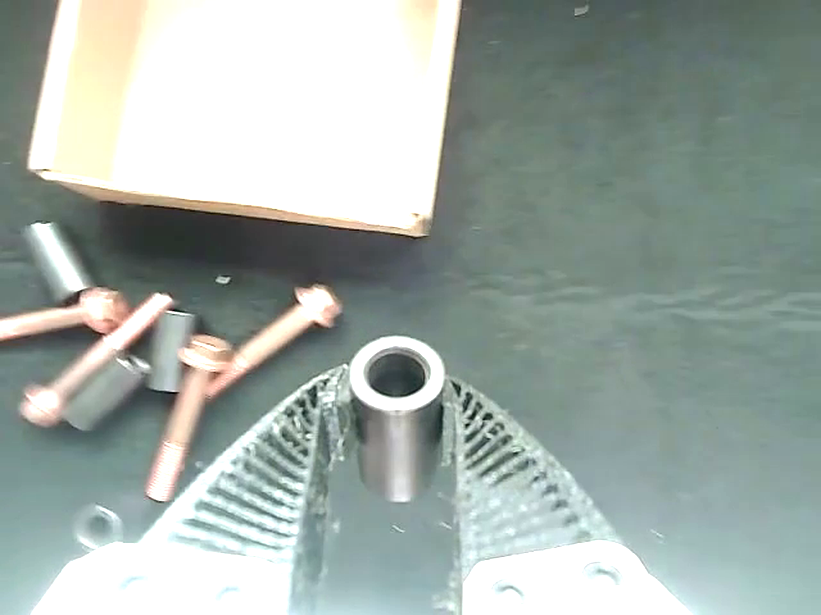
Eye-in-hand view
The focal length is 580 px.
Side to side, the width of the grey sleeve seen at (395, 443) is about 1.8cm.
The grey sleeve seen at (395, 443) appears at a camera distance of 12.1cm.
